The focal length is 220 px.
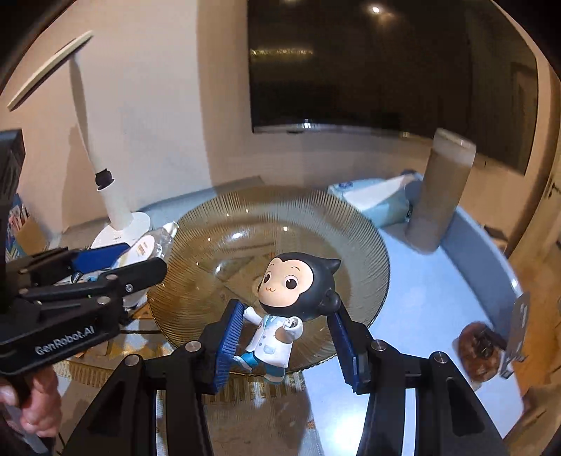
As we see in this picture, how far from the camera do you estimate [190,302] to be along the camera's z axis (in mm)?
239

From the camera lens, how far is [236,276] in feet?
0.954

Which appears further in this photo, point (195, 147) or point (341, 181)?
point (341, 181)

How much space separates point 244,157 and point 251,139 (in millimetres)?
41

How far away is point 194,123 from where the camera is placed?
1.074 feet

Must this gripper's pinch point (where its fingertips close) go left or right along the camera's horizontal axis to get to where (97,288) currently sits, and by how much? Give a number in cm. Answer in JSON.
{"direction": "left", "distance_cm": 9.8}

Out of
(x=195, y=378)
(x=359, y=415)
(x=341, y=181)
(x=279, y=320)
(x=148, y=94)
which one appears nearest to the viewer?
(x=195, y=378)

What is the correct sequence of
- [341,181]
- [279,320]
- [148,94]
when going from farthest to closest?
[341,181] > [148,94] > [279,320]

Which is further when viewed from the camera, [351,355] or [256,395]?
[256,395]

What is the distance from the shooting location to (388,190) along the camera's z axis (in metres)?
0.314

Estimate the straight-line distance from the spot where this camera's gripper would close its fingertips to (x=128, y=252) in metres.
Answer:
0.126

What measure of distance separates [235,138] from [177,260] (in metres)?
0.251

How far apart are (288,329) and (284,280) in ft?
0.077

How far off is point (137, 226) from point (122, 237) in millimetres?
39

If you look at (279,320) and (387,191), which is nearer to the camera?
(279,320)

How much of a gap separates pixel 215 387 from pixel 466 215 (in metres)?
0.404

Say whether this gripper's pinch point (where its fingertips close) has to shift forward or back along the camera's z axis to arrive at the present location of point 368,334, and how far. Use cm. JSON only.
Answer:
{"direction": "back", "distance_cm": 4.6}

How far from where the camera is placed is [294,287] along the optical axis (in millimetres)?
99

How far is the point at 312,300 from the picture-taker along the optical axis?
0.319 feet

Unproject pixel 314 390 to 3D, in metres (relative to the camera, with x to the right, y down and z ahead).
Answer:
(0.032, 0.143, 0.184)

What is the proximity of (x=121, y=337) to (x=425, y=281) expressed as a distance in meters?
0.447

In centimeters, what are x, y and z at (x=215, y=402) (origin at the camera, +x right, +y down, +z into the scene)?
(-6.9, 15.7, 17.3)

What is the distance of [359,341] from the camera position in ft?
0.258

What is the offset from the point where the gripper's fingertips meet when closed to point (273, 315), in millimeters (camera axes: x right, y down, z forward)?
(-5, -3, -25)

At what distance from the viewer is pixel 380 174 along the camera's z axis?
1.519 feet

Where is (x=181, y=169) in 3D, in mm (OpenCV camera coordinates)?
(-205, -160, 385)

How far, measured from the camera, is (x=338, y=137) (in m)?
0.389
